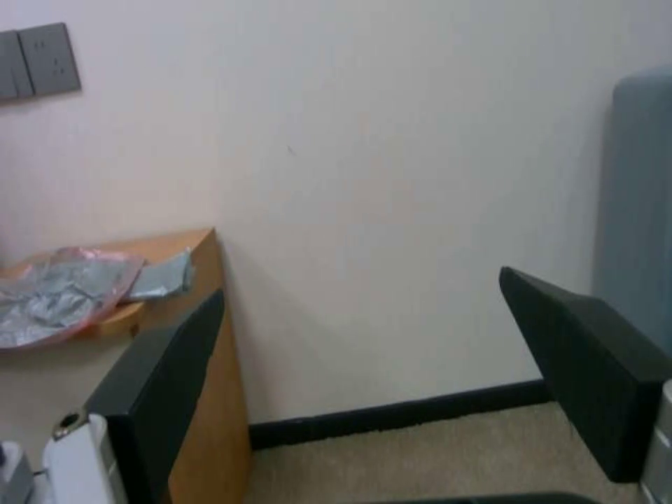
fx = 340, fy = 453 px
Q: From the camera's point of view, which is nearer: the surface at (x=408, y=265) or the bag at (x=57, y=297)? Return JSON.
A: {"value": "bag at (x=57, y=297)"}
Q: From the camera's point of view, which is nearer: the surface at (x=609, y=29) or the surface at (x=114, y=416)? Return JSON.
A: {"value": "surface at (x=114, y=416)"}
Q: From the camera's point of view, which is nearer: the surface at (x=248, y=155) or the surface at (x=355, y=383)? Return JSON.
A: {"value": "surface at (x=248, y=155)"}
Q: Checking: how far is the surface at (x=620, y=78) from my camera right now? (in cm) Return JSON.
A: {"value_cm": 68.9}
Q: Kindly provide the distance between the surface at (x=609, y=29) and the bag at (x=57, y=297). (in cm) Return JSON.
A: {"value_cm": 98.8}
